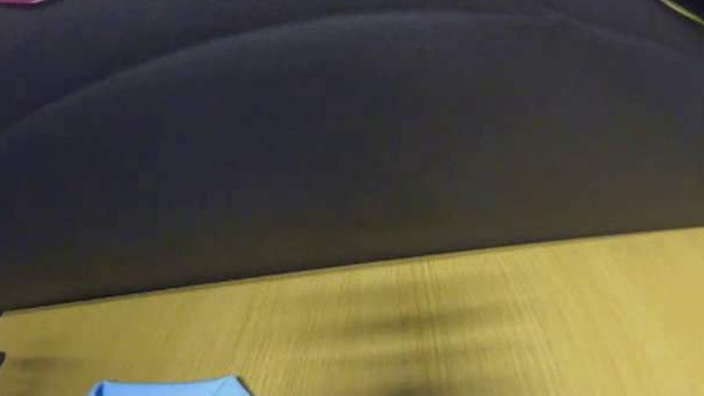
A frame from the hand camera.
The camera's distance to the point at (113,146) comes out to 247 millimeters.
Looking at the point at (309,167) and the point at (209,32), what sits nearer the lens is the point at (209,32).
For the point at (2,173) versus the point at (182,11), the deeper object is the point at (2,173).
